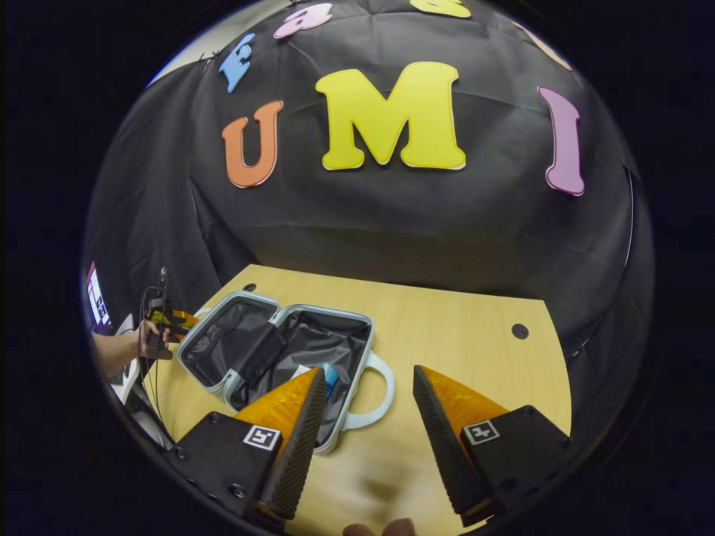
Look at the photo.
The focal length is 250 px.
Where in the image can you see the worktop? (457,335)
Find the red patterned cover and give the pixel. I can't find the red patterned cover in this picture.
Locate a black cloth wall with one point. (396,224)
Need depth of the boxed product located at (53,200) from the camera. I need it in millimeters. The camera can't see the boxed product from here.
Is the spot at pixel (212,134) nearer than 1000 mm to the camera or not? Yes.
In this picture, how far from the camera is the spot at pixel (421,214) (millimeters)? 608 mm.
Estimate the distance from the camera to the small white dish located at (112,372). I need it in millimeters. I can't find the small white dish in this picture.
